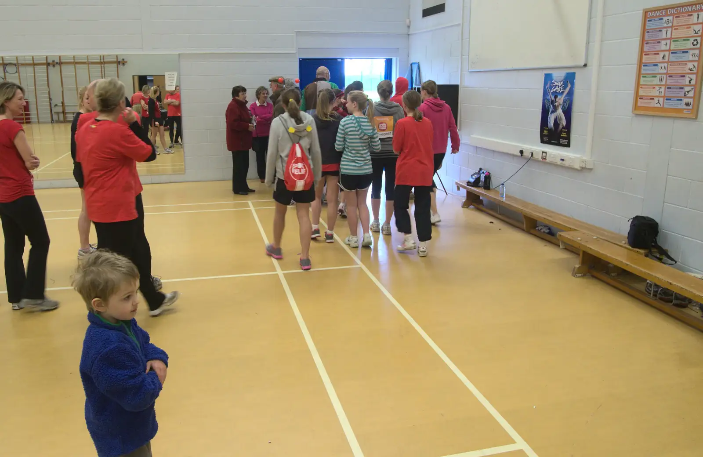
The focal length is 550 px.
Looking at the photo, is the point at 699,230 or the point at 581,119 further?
the point at 581,119

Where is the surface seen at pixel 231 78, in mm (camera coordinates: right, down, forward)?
(-2028, -2534, 9398)

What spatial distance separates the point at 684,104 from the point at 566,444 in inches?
122

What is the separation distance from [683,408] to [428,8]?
7.65m

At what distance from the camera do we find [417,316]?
403cm

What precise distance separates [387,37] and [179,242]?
593cm

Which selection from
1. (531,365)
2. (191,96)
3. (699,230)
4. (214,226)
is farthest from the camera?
(191,96)

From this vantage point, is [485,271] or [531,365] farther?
[485,271]

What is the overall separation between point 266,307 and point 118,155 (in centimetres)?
154

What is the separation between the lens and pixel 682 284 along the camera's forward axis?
375 cm

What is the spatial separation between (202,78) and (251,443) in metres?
7.84

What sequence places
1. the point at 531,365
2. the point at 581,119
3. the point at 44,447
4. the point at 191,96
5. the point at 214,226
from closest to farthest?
the point at 44,447 < the point at 531,365 < the point at 581,119 < the point at 214,226 < the point at 191,96

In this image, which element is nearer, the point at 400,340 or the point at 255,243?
the point at 400,340

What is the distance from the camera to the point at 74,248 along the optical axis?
18.8 ft

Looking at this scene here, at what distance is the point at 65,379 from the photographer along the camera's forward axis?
3.18 meters

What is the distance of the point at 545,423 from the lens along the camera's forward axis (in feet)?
8.98

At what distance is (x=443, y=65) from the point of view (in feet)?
28.3

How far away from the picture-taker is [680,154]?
174 inches

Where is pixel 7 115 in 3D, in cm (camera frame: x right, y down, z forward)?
(-233, -77, 377)

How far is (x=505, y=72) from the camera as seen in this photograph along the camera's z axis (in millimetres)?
6879

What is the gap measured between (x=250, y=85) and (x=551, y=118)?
5.39 meters

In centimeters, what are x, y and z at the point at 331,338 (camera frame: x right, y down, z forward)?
(-14, 73, 369)

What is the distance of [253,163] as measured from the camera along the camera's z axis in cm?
972
